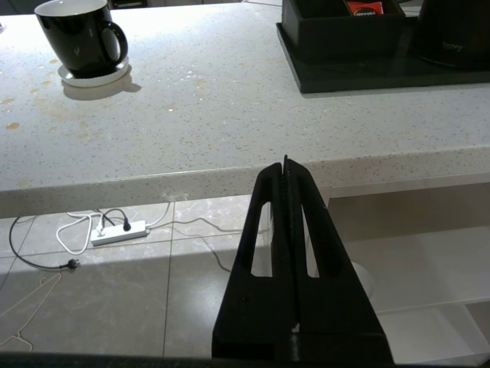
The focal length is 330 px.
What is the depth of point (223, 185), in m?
0.333
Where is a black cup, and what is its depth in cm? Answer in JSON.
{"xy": [76, 36], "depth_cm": 42.0}
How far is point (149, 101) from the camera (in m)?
0.434
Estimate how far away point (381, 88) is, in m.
0.435
